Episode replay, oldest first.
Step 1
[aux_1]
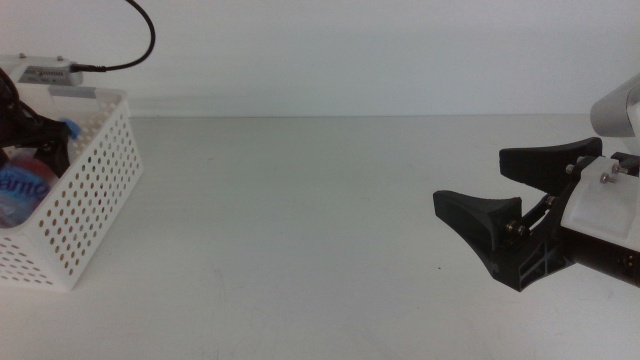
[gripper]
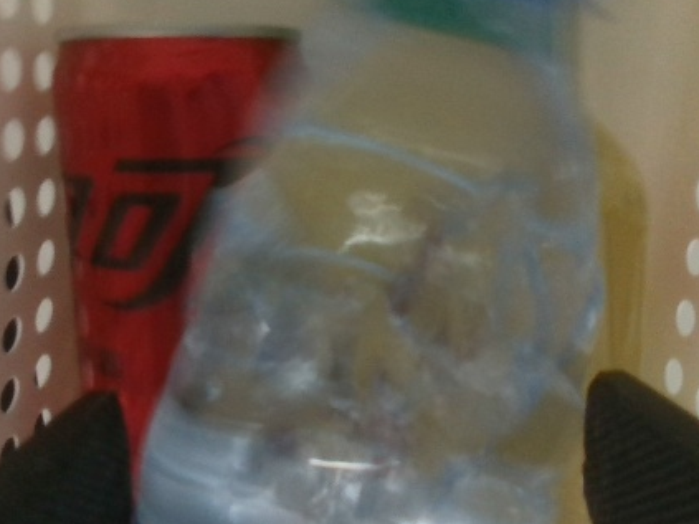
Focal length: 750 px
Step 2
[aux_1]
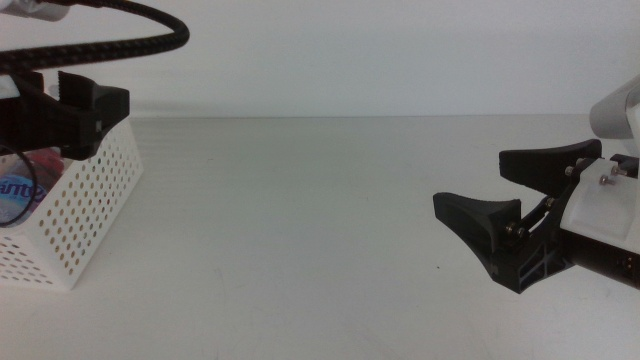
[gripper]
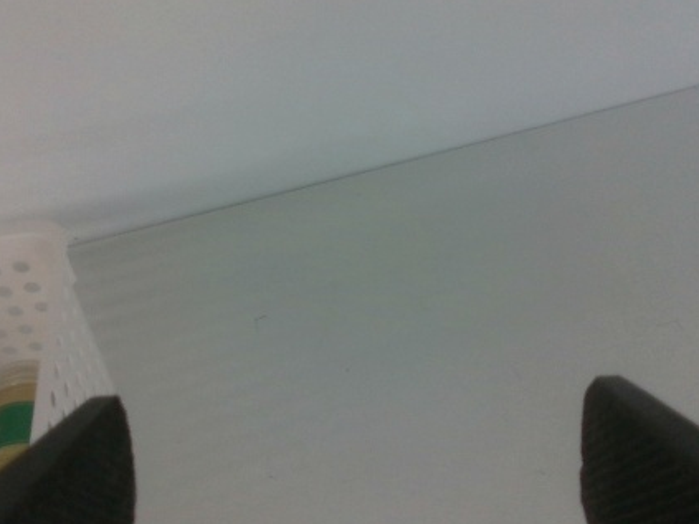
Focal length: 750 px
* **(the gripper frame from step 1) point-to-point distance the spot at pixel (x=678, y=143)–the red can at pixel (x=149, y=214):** 0.130m
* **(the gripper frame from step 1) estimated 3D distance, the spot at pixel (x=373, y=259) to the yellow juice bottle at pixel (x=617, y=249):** 0.076m
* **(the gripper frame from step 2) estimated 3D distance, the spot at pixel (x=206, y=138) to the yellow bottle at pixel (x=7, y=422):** 0.238m
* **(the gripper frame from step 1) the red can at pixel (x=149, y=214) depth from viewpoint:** 0.157m
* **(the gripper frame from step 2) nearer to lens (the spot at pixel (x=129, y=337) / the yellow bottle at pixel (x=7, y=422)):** the yellow bottle at pixel (x=7, y=422)
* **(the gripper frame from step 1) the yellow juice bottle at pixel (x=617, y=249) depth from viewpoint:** 0.200m
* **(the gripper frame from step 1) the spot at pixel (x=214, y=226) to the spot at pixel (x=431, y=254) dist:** 0.048m
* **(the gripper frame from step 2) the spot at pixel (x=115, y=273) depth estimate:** 0.566m
